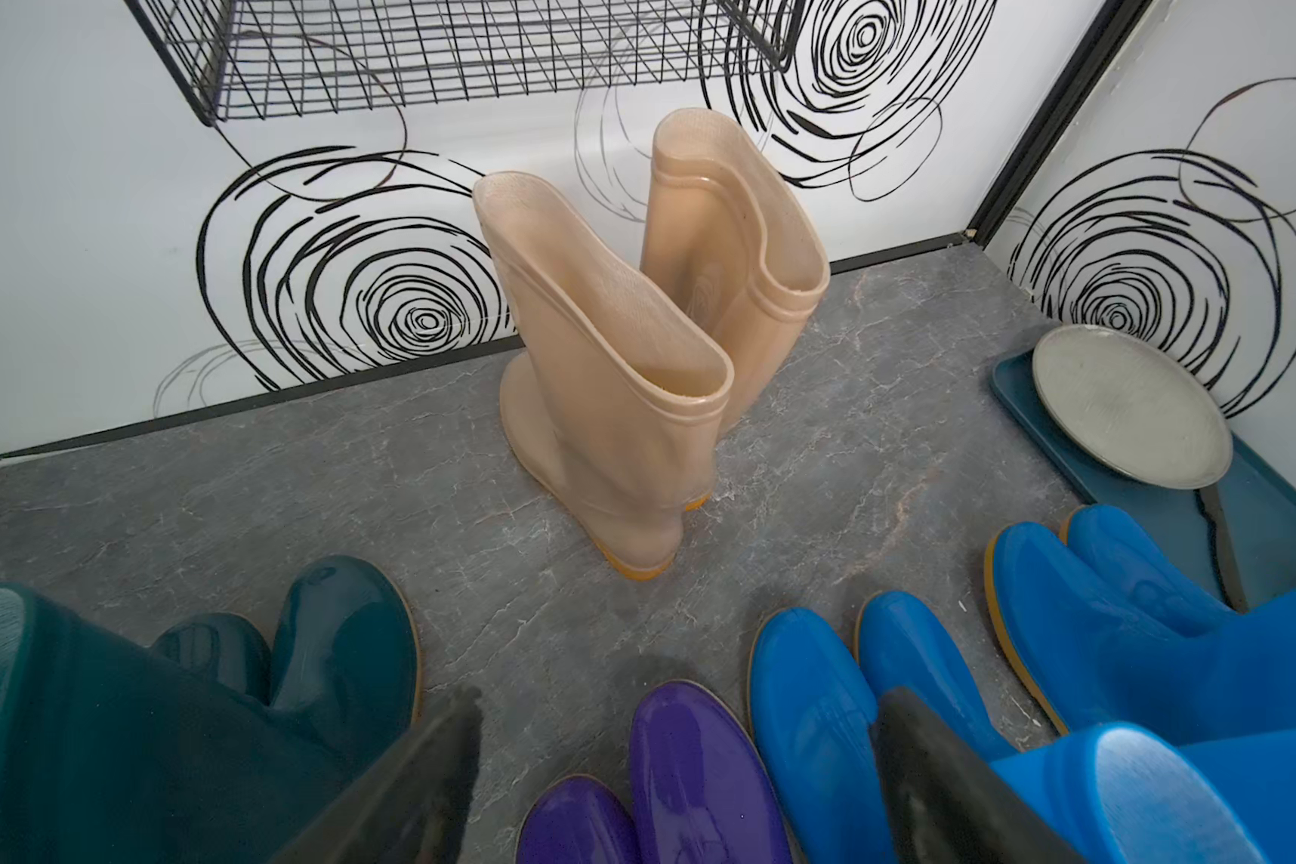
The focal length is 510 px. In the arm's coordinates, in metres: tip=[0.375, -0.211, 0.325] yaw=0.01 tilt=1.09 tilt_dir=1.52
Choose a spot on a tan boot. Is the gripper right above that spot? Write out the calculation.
Tan boot: pixel (618, 384)
Spot straight below the gripper: (631, 772)
Error right in the image ≈ -0.020 m
Error up in the image ≈ 0.127 m
Image right, in the arm's axes = (cos(yaw), sin(yaw)) = (cos(0.01), sin(0.01)) = (1.000, 0.010)
Image up, in the arm's axes = (-sin(yaw), cos(yaw)) = (-0.010, 1.000)
Move = error right × image right + error up × image up = -0.020 × (1.000, 0.010) + 0.127 × (-0.010, 1.000) = (-0.021, 0.127) m
Target = tip + move = (0.375, -0.211) + (-0.021, 0.127) = (0.354, -0.084) m
Length of the move = √((-0.021)² + 0.127²) = 0.129 m
Lined up (within 0.02 m)? 0.129 ≥ 0.02, so no
